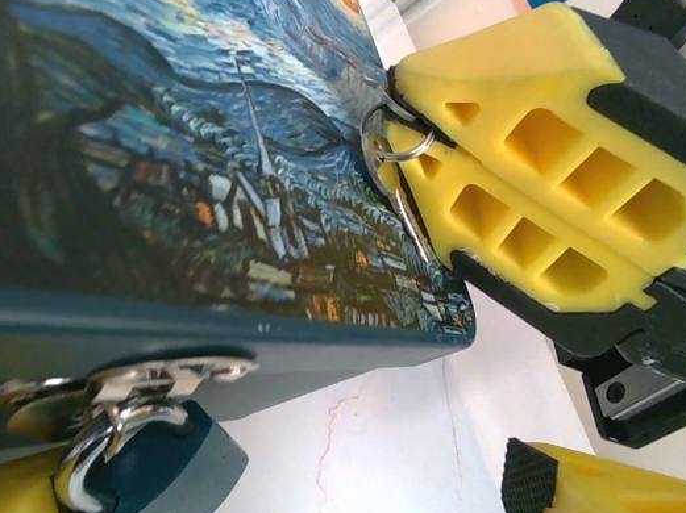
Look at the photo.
[INFO] the thin silvery shackle seen at (x=80, y=472) left or right of hand: Left
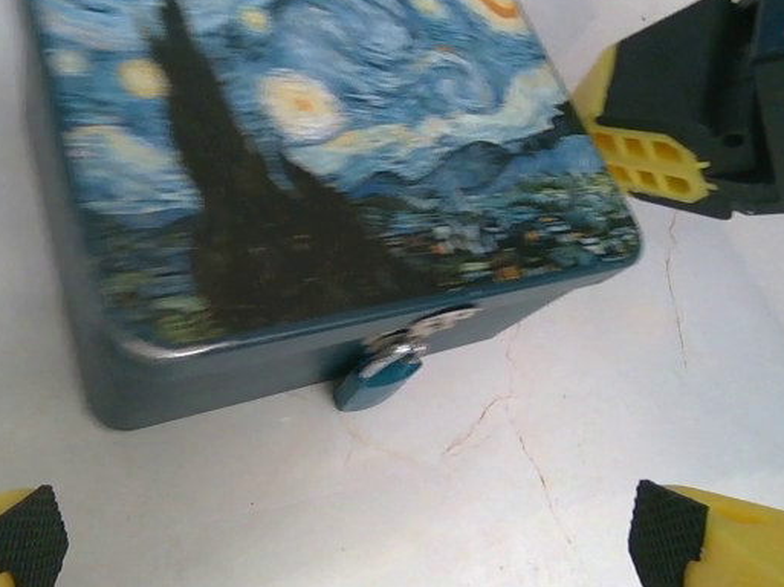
[INFO] the Starry-Night tin seen at (x=303, y=158) left or right of hand: Left
